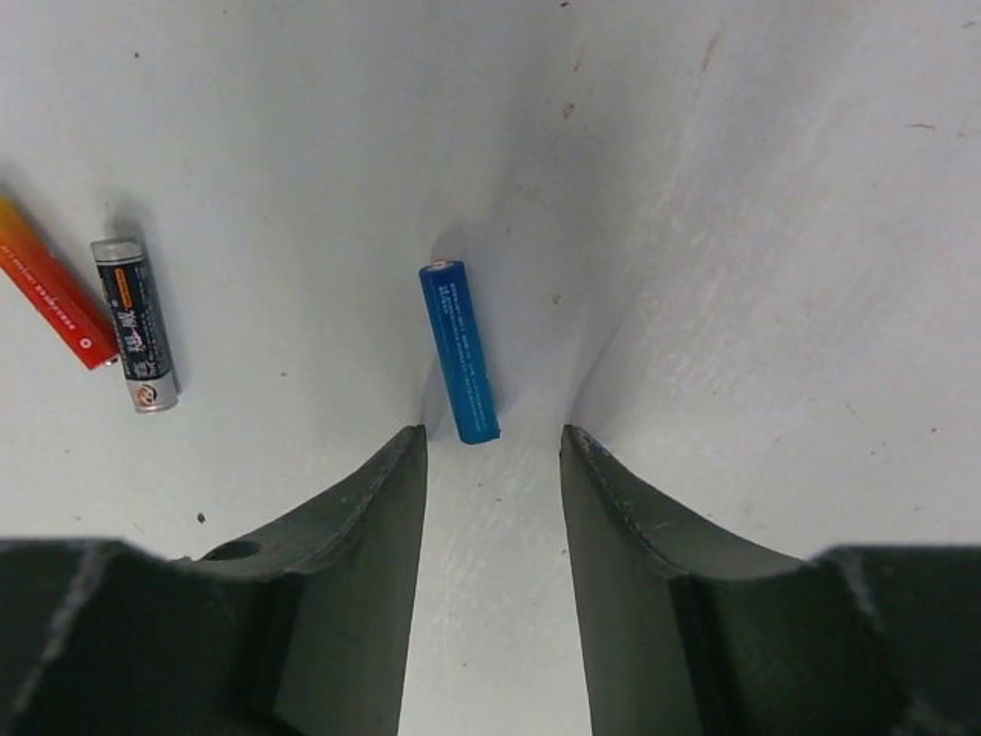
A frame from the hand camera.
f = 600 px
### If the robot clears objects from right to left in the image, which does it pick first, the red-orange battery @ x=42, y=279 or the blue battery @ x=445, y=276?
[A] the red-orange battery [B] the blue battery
[B] the blue battery

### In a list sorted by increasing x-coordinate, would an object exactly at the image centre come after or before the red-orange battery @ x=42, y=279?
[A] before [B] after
[B] after

